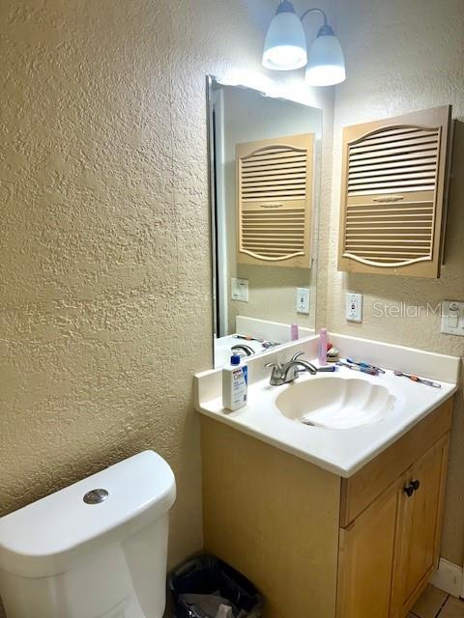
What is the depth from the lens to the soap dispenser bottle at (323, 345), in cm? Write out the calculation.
Edges: (323, 328), (323, 365)
Real span parallel to the image plane ≈ 15.9 cm
Span in pixels = 365 - 328 = 37 px
Focal length ≈ 430 px
Distance = focal length * real span / span in pixels = 430 * 15.9 / 37 = 184.8 cm
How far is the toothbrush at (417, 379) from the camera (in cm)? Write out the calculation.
Edges: (393, 372), (441, 386)
Real span parallel to the image plane ≈ 18.8 cm
Span in pixels = sqrt((441 - 393)^2 + (386 - 372)^2) = 50 px
Distance = focal length * real span / span in pixels = 430 * 18.8 / 50 = 161.7 cm
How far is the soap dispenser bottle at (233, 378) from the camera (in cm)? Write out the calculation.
Edges: (234, 352), (234, 411)
Real span parallel to the image plane ≈ 19.1 cm
Span in pixels = 411 - 352 = 59 px
Distance = focal length * real span / span in pixels = 430 * 19.1 / 59 = 139.2 cm
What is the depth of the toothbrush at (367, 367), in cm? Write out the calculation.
Edges: (345, 361), (385, 373)
Real span parallel to the image plane ≈ 17.0 cm
Span in pixels = sqrt((385 - 345)^2 + (373 - 361)^2) = 42 px
Distance = focal length * real span / span in pixels = 430 * 17.0 / 42 = 174.0 cm
